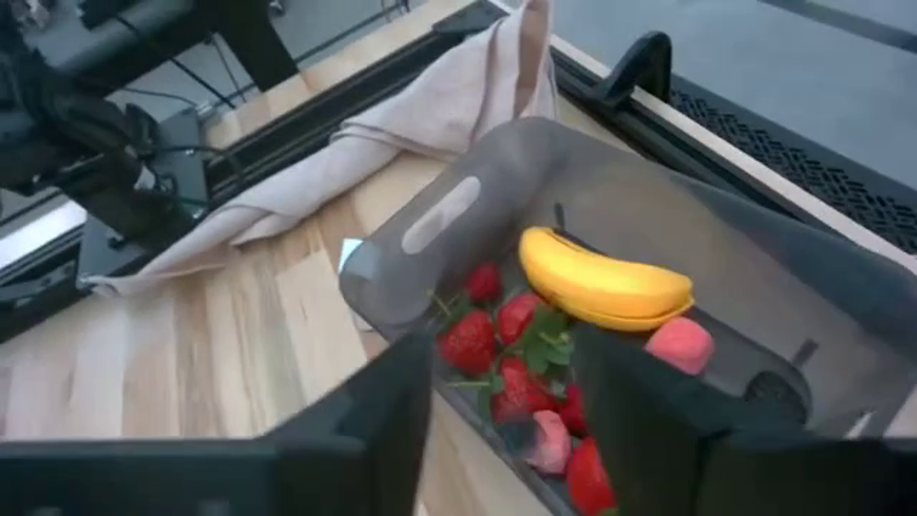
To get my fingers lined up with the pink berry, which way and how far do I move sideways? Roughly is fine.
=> 92 mm right.
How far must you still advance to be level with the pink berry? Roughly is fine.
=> 96 mm.
